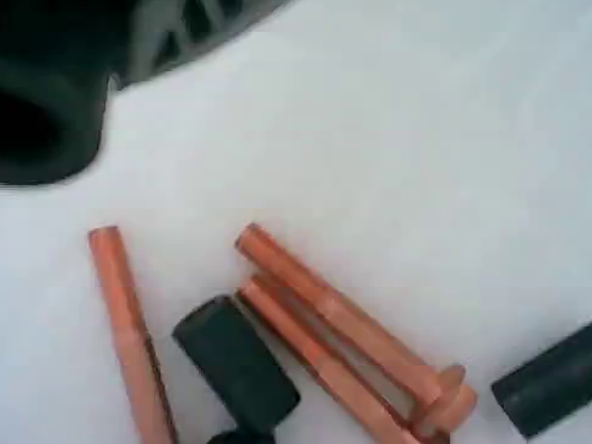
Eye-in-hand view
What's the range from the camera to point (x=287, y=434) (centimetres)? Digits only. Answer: 30.9
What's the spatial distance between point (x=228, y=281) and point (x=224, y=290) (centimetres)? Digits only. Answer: 0.6
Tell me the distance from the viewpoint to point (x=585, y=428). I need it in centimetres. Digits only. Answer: 32.7
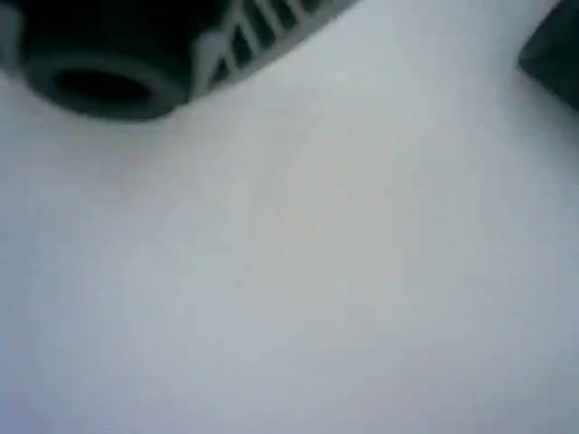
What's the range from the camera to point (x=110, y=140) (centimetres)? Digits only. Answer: 14.4
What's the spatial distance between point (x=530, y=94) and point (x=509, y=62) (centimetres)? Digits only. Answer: 1.2
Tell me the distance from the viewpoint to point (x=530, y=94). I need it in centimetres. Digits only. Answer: 13.0
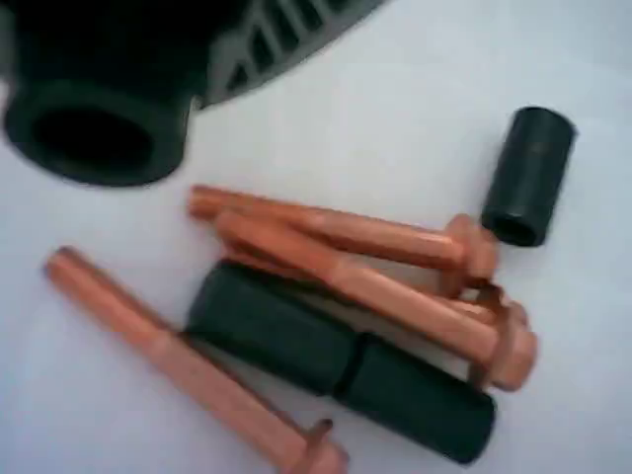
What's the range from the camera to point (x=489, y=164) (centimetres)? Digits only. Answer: 22.2
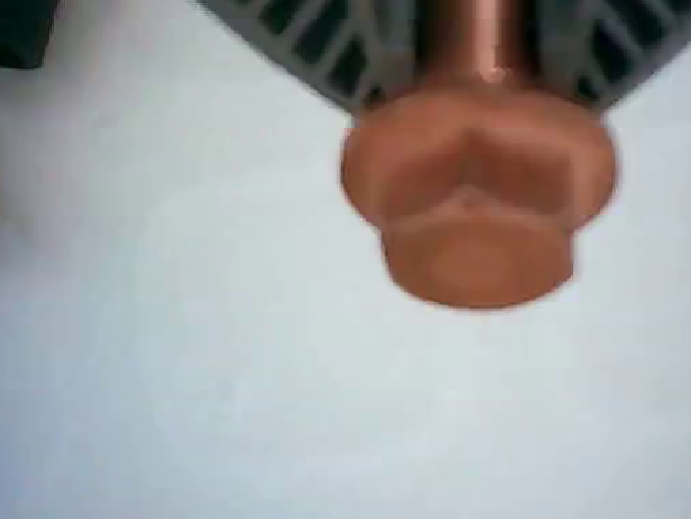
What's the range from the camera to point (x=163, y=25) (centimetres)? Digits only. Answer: 20.9
